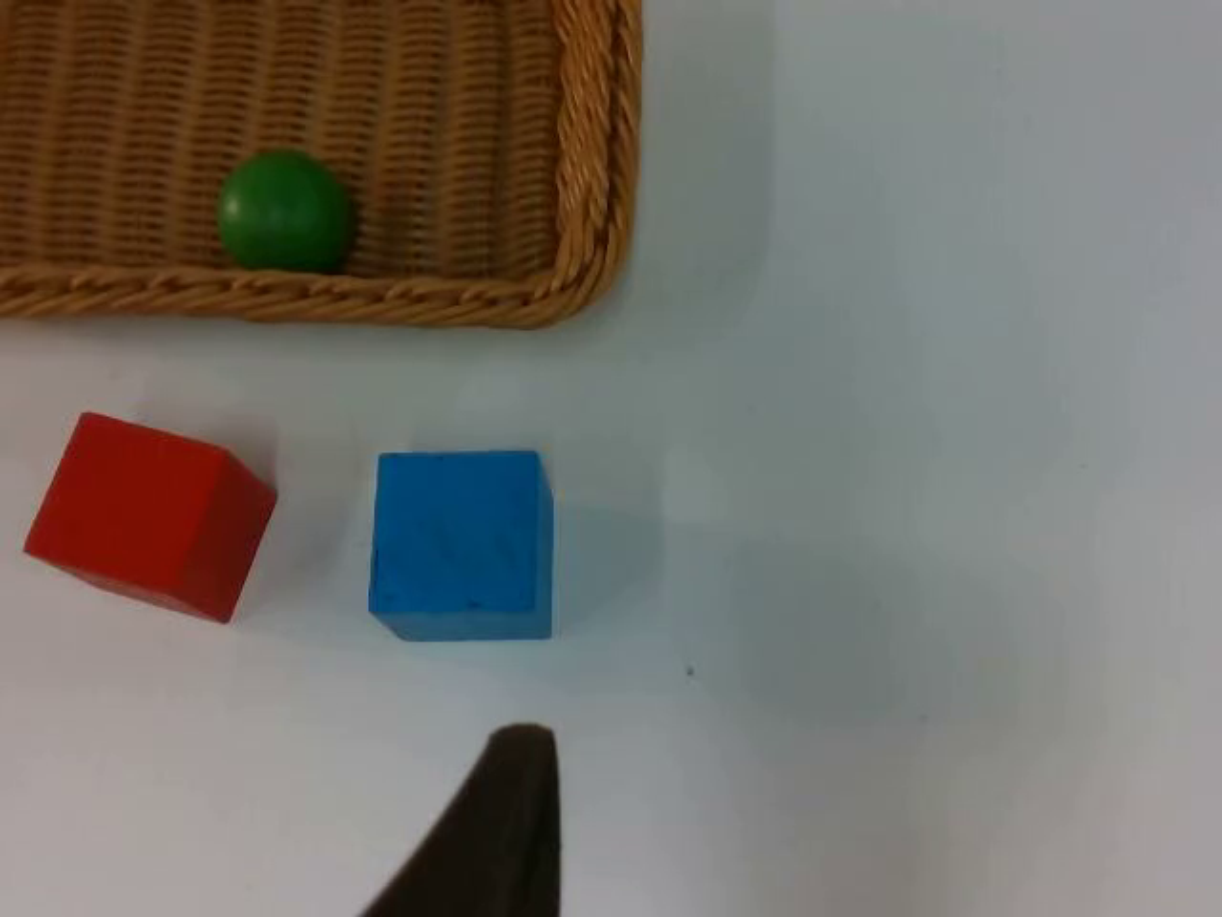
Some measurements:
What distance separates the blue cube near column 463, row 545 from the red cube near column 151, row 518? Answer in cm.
Approx. 9.5 cm
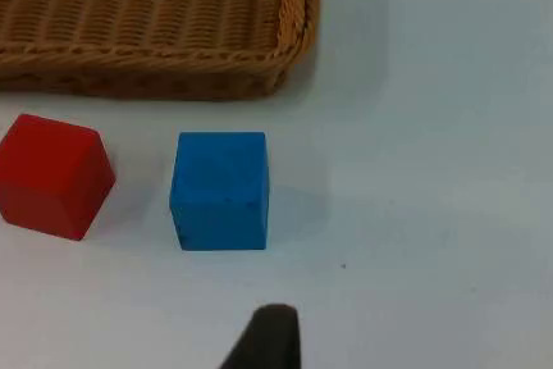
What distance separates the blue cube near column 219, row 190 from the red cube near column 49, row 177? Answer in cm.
Approx. 9.4 cm
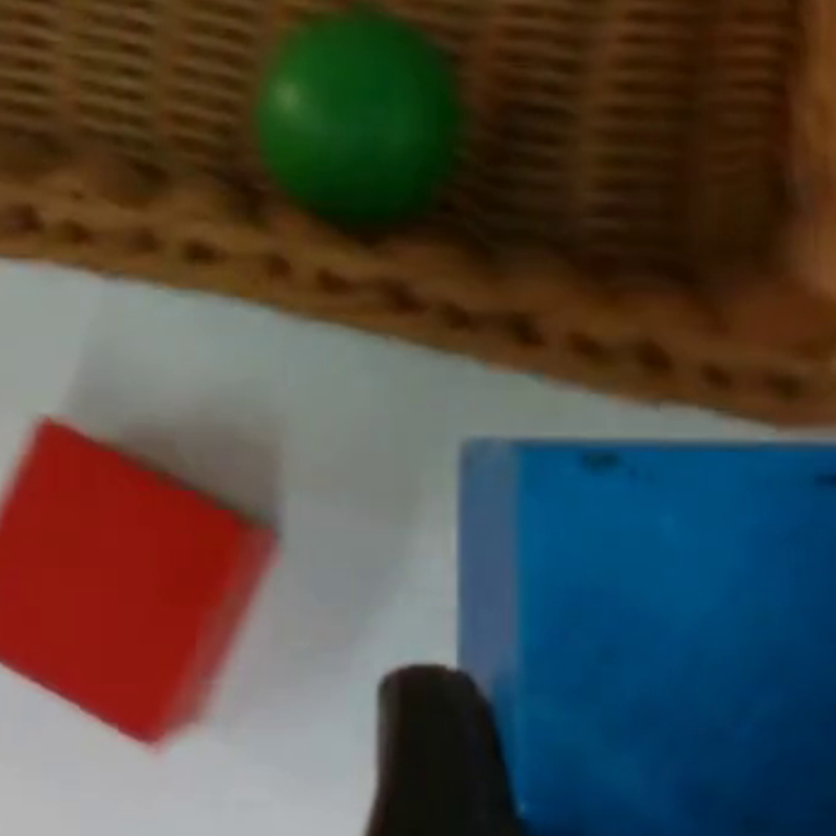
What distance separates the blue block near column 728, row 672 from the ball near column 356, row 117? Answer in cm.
Approx. 20.9 cm
